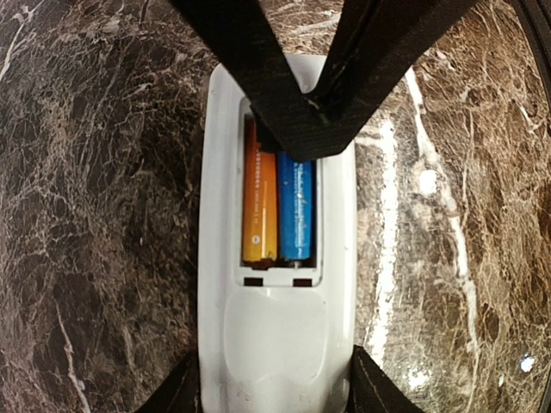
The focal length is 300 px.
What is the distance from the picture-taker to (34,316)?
9.8 cm

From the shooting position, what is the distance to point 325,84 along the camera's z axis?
0.065 m

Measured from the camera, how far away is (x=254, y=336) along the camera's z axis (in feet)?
0.254

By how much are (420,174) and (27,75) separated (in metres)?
0.205

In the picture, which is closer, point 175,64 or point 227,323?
point 227,323

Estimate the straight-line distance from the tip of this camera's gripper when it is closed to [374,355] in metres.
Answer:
0.037

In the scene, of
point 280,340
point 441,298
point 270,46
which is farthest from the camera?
point 441,298

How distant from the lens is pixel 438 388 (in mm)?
91

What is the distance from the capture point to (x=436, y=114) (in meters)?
0.107

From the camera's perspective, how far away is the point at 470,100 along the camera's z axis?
0.356 feet

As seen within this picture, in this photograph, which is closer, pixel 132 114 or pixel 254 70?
pixel 254 70

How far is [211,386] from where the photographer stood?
78 mm

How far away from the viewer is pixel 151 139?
108 mm

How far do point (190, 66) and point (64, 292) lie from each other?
10.9cm

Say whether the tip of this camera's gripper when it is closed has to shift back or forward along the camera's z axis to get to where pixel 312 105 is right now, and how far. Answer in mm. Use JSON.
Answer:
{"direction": "back", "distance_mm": 27}

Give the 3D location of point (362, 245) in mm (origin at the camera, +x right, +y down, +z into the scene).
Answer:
(33, 13, 101)

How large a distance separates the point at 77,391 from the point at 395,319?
0.447ft

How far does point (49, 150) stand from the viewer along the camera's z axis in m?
0.109

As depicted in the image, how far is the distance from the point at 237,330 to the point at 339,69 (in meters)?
0.073

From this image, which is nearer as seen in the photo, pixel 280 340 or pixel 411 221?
pixel 280 340

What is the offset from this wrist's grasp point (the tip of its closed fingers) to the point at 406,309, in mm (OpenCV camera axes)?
(49, -16, 4)

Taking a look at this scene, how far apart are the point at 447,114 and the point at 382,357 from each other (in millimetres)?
103

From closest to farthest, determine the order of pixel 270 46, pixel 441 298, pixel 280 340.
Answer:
pixel 270 46, pixel 280 340, pixel 441 298

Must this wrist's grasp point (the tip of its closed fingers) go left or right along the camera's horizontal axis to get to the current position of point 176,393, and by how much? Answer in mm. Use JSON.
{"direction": "left", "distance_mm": 27}

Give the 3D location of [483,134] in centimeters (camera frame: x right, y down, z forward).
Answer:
(9.7, -3.3, 10.6)

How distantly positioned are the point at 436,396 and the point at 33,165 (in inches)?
8.12

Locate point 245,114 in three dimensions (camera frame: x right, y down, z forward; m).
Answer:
(-0.007, -0.028, 0.087)
